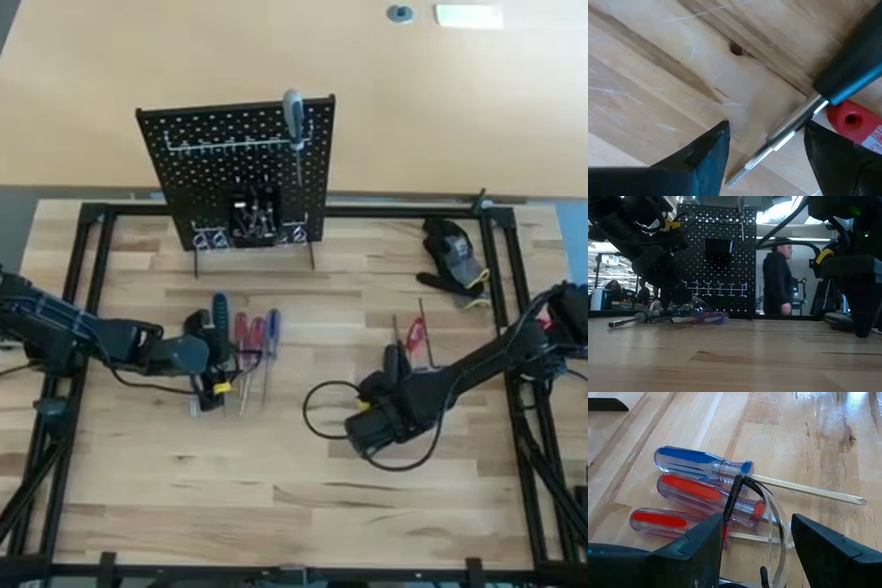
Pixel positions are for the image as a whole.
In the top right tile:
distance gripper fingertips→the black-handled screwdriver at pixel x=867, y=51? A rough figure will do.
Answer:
About 7cm.
